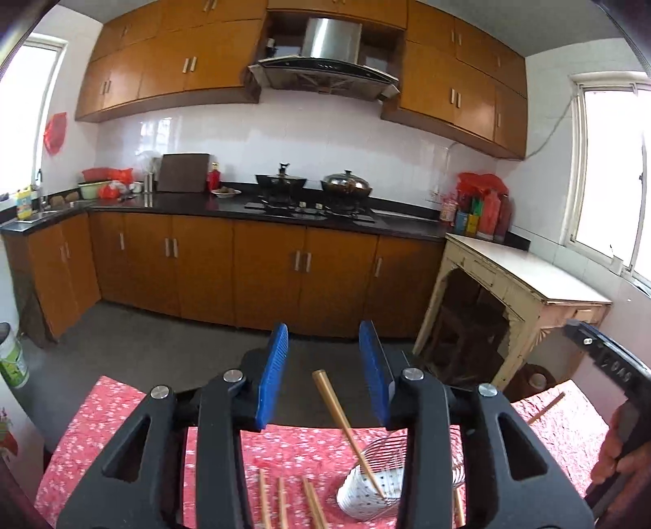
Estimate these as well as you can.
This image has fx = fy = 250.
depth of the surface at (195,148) 154.8 centimetres
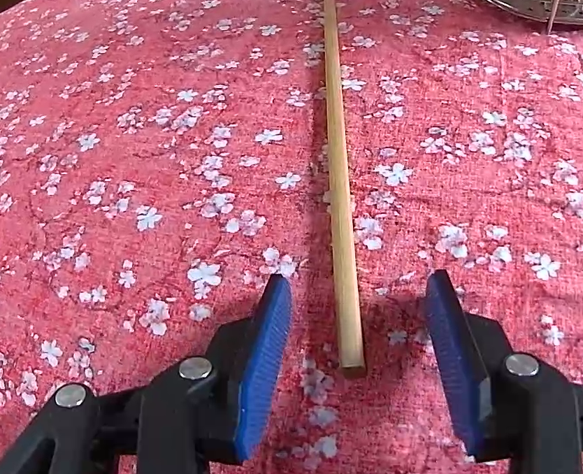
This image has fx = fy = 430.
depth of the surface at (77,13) 28.2 centimetres
